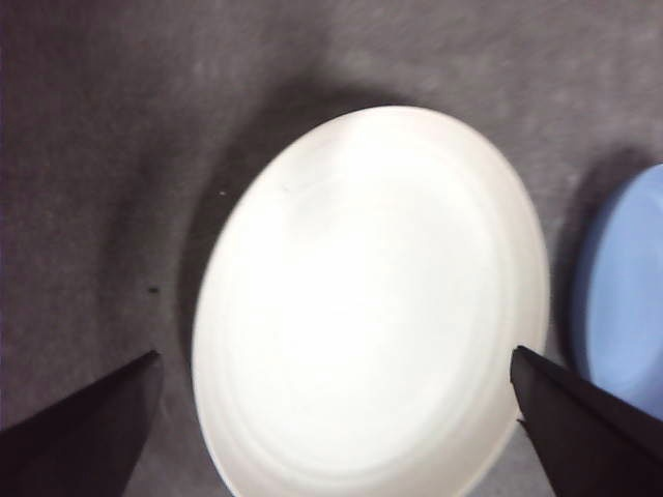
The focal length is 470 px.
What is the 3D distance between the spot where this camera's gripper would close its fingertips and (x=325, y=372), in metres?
0.115

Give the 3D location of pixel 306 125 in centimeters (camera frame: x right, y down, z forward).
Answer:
(-1.6, -5.8, 22.2)

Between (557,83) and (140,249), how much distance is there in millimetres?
281

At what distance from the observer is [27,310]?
0.554ft

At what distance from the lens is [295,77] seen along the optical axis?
0.715 feet

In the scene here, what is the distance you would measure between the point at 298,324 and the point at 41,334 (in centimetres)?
10.4

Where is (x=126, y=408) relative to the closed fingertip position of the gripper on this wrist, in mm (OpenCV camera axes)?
(-48, 5, -19)

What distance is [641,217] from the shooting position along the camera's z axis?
360mm

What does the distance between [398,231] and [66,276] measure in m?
0.155

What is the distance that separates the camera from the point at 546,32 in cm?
30.7

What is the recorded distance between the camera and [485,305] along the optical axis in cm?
28.7

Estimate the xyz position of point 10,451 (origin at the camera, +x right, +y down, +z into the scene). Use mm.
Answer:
(-54, 33, 77)

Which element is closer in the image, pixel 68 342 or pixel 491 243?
pixel 68 342

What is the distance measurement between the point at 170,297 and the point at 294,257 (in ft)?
0.190

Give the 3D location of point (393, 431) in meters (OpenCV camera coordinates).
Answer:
(0.029, 0.100, 0.257)

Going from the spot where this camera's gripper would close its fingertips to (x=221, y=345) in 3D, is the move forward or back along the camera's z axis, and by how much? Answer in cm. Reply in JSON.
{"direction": "forward", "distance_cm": 7.5}

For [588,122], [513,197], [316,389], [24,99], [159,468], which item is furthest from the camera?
[588,122]

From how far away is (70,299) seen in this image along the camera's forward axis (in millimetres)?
176

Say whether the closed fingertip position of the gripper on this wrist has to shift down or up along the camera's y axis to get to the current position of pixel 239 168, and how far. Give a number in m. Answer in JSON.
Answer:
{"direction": "up", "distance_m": 0.065}

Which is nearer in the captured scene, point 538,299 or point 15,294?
point 15,294

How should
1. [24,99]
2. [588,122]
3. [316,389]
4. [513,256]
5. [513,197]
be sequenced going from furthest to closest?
[588,122] > [513,256] > [513,197] > [316,389] > [24,99]

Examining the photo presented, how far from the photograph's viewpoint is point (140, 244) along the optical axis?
0.187m

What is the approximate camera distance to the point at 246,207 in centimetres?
18.5

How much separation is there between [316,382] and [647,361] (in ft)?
0.979

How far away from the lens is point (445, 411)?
0.277 m

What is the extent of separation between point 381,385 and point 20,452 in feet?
0.639
